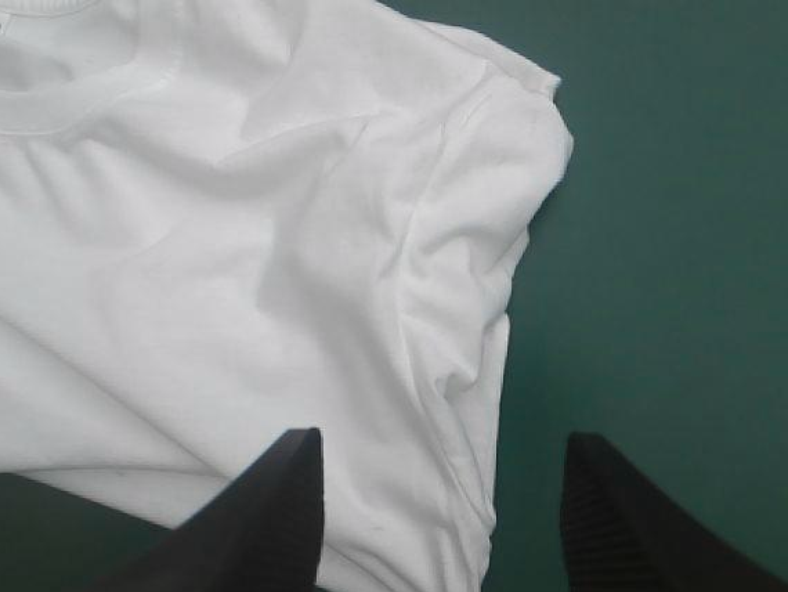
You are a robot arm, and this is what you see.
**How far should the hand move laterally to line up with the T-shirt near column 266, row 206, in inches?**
left by 3.2in

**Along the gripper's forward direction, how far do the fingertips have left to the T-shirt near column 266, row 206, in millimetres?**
215mm

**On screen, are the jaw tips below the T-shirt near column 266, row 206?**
yes

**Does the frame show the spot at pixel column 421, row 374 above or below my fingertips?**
above

